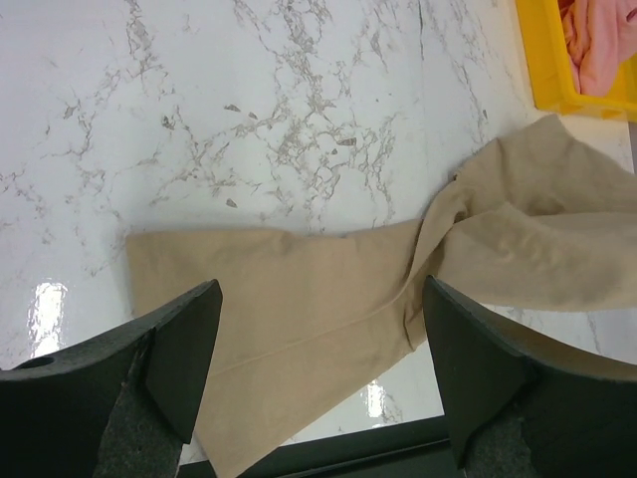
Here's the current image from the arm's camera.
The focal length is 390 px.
Query: For this image, is the point at <527, 29> less than 39 inches away from the camera? Write 1 for yes and 0 for no.
Result: 1
Query: What depth would a depth sensor at the camera report for the point at <169, 130>? Use inches. Digits only.
Result: 13.2
Query: Roughly how far is the point at <393, 79> from the point at <412, 387> in the actual scene? Use inches. Digits only.
Result: 14.0
Query: Estimate depth: the point at <393, 79>. Use inches. Digits only.
Result: 18.3
Query: distance from the point at <527, 29> to the point at <539, 373>? Use inches. Digits only.
Result: 27.0
